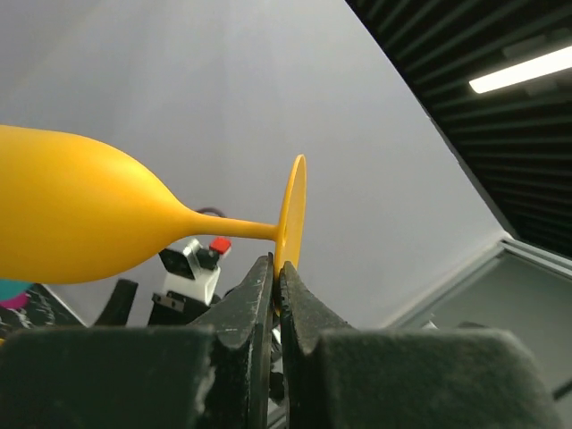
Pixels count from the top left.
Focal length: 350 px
| depth margin the spot at pixel (x=470, y=155) over the spot at pixel (x=328, y=182) | 2.7 metres |
| camera range to the spot at pixel (x=540, y=29) | 2.0 metres |
| the spot at pixel (x=540, y=29) → the spot at pixel (x=451, y=138) length | 1.6 metres |
| farther from lens, the spot at pixel (x=451, y=138) or the spot at pixel (x=257, y=334) | the spot at pixel (x=451, y=138) |
| farther target (the spot at pixel (x=534, y=148), the spot at pixel (x=434, y=281)) | the spot at pixel (x=534, y=148) |
| estimated 3D distance, the spot at pixel (x=257, y=334) to the spot at pixel (x=434, y=281) | 0.9 metres |
